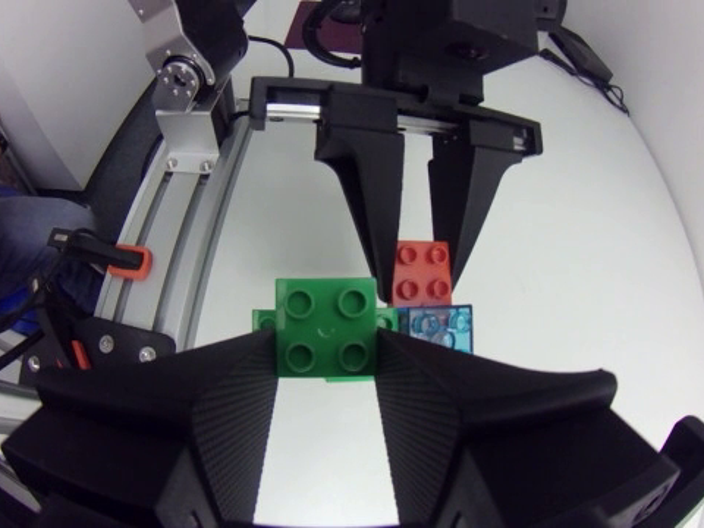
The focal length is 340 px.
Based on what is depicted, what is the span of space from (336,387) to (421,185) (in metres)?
0.235

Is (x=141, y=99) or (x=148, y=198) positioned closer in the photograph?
(x=148, y=198)

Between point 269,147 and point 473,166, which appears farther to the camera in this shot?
point 269,147

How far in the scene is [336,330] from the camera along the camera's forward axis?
0.102m

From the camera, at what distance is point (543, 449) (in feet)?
0.114

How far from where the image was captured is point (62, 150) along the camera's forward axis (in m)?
0.851

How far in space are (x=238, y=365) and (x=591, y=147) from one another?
0.673 meters

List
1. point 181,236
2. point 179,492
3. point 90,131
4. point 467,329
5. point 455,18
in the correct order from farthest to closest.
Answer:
point 90,131 > point 181,236 > point 467,329 > point 455,18 > point 179,492

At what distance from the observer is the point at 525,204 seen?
1.250 feet

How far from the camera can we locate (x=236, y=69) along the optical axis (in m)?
0.427

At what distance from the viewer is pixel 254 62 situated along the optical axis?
439 millimetres

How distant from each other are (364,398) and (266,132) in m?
0.312

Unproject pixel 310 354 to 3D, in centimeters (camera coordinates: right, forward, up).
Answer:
(-1.3, 10.2, -2.8)

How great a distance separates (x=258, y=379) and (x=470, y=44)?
5.16 inches

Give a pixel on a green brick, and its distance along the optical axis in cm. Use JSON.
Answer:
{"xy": [326, 326], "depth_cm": 10.2}

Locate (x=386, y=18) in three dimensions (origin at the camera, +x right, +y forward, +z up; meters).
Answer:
(0.017, 0.121, 0.110)

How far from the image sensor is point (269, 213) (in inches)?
12.77

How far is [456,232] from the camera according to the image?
0.516 ft
